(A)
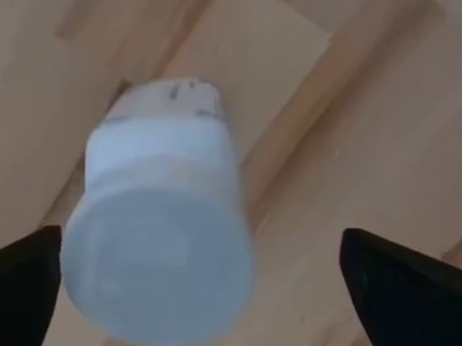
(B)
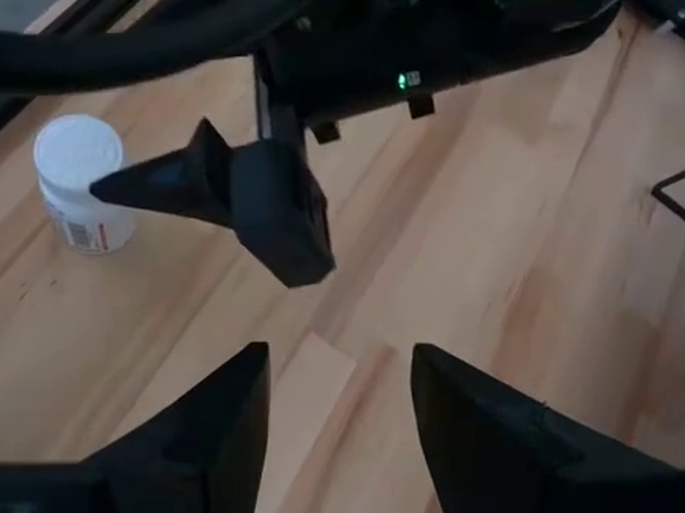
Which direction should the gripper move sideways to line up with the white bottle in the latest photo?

left

